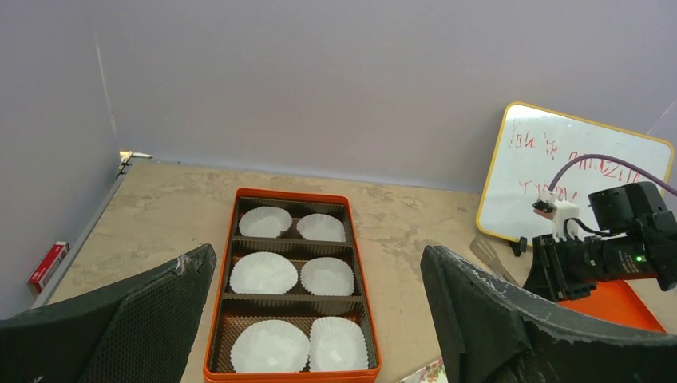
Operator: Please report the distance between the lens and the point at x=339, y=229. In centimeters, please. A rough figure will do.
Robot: 60 cm
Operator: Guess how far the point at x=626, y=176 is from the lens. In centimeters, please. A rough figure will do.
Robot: 68 cm
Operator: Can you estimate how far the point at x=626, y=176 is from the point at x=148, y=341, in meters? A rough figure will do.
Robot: 0.86 m
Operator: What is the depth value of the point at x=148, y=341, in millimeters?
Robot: 96 mm
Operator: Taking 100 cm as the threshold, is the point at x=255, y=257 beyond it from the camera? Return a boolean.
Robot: False
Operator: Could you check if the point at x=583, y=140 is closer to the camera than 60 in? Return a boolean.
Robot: True
